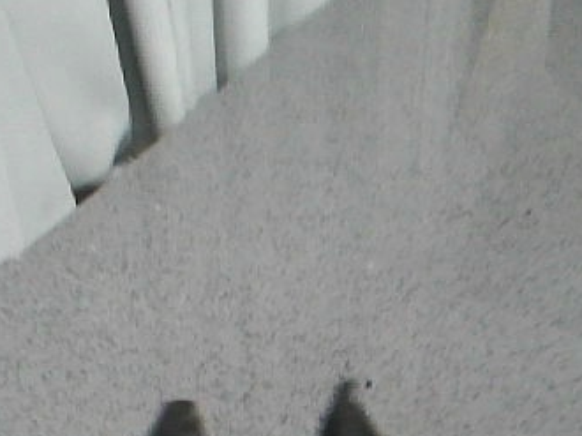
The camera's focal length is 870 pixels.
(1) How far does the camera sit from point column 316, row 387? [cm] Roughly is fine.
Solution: About 43 centimeters
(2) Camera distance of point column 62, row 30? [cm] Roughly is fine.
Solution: About 54 centimeters
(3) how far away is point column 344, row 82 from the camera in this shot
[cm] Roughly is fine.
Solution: About 68 centimeters
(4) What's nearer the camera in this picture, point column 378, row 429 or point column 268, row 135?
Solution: Point column 378, row 429
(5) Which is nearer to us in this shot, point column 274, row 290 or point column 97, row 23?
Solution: Point column 274, row 290
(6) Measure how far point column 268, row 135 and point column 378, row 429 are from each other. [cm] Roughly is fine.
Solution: About 27 centimeters
